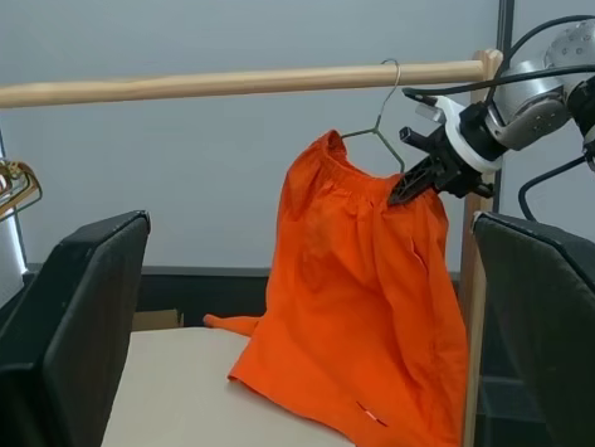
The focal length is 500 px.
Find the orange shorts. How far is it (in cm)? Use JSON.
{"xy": [364, 301], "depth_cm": 58.2}
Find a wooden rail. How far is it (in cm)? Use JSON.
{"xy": [189, 86], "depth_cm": 59.3}
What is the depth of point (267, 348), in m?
0.552
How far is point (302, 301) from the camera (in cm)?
62.1
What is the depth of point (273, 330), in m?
0.581
